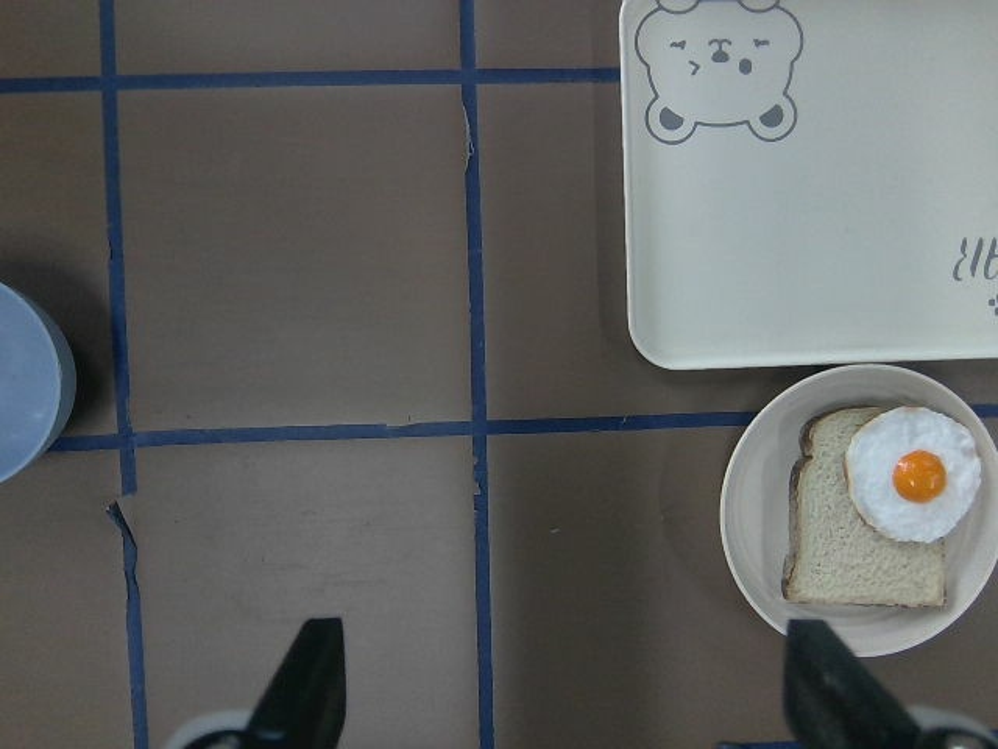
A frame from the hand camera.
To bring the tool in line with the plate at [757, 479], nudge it right.
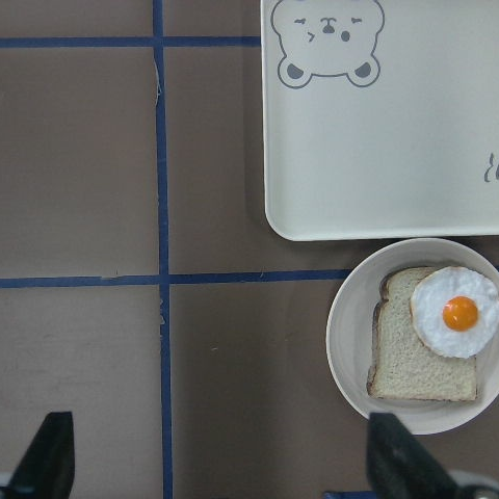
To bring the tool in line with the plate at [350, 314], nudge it right.
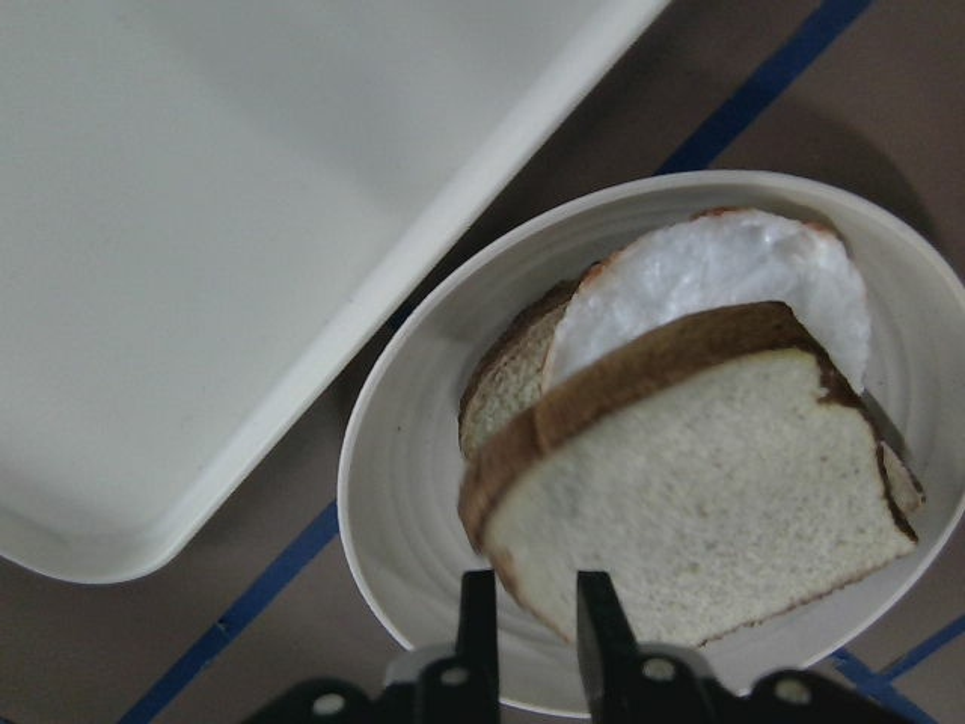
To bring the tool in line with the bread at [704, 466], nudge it right.
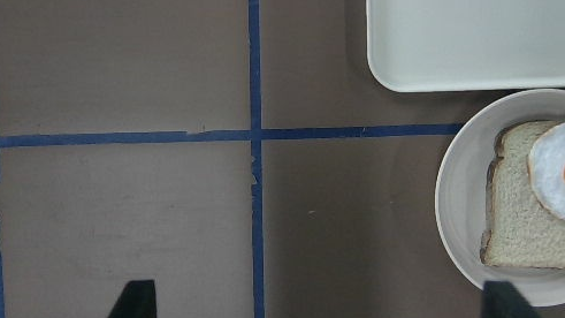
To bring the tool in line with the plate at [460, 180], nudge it right.
